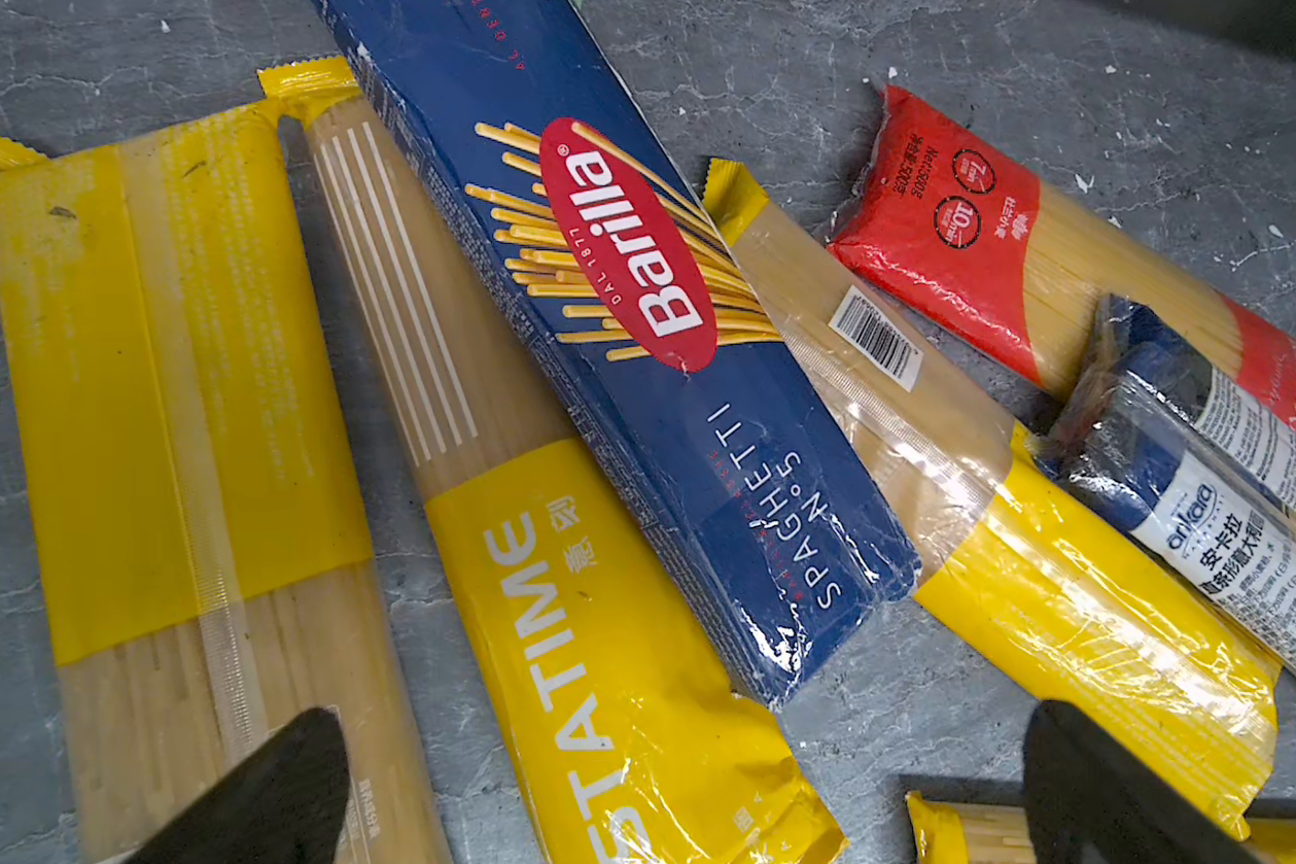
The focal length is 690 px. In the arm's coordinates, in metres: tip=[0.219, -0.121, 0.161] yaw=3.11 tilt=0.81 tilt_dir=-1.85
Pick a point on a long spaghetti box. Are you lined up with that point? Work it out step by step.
Long spaghetti box: at (608, 285)
Spot straight below the gripper: (580, 676)
Offset right in the picture ≈ 0.001 m
Offset up in the picture ≈ 0.105 m
Picture right, in the arm's axes = (cos(yaw), sin(yaw)) = (cos(3.11), sin(3.11)) = (-1.000, 0.032)
Picture up, in the arm's axes = (-sin(yaw), cos(yaw)) = (-0.032, -1.000)
Move = offset right × picture right + offset up × picture up = 0.001 × (-1.000, 0.032) + 0.105 × (-0.032, -1.000) = (-0.004, -0.105) m
New position = tip + move = (0.219, -0.121) + (-0.004, -0.105) = (0.215, -0.226) m
Distance to move = √((-0.004)² + (-0.105)²) = 0.105 m
Lined up (within 0.02 m)? 0.105 ≥ 0.02, so no
